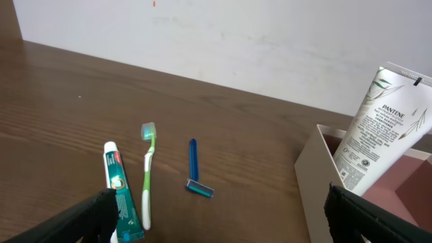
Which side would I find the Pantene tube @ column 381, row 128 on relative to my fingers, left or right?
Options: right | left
right
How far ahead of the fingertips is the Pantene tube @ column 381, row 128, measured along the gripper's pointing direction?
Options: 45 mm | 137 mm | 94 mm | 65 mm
137 mm
